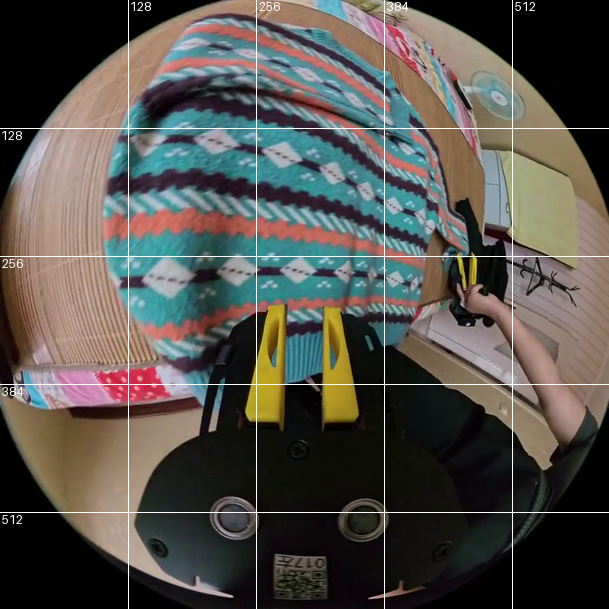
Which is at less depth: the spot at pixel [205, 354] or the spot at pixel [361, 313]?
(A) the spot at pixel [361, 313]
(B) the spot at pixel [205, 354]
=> B
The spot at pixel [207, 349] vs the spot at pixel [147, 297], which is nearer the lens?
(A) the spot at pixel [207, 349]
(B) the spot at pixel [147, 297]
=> B
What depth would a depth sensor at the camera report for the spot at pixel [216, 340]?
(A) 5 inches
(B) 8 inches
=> B
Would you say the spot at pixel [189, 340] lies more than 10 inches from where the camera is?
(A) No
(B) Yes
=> A
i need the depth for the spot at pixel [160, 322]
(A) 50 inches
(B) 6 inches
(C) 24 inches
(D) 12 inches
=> B
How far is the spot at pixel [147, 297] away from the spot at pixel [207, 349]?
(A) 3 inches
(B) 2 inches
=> A
